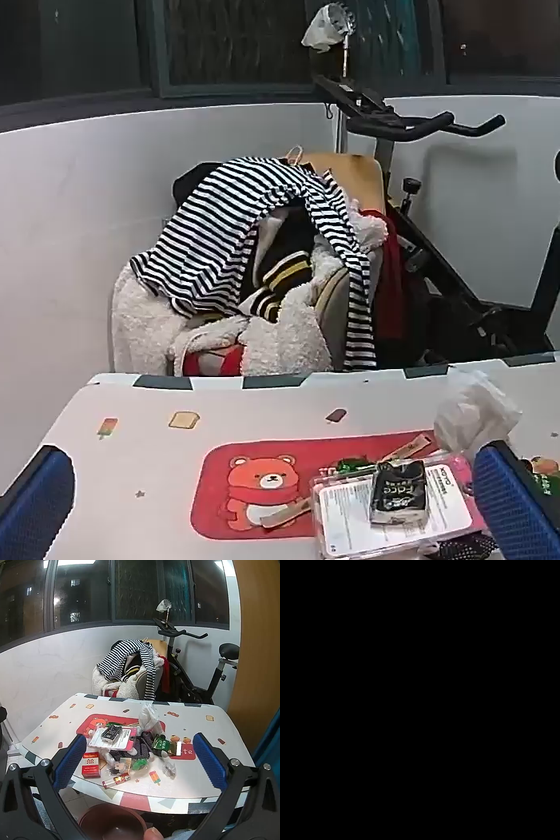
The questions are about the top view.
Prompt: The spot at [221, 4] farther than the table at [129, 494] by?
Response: Around 111 cm.

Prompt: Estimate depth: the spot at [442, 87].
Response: Around 158 cm.

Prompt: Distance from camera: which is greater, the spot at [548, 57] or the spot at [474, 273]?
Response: The spot at [474, 273].

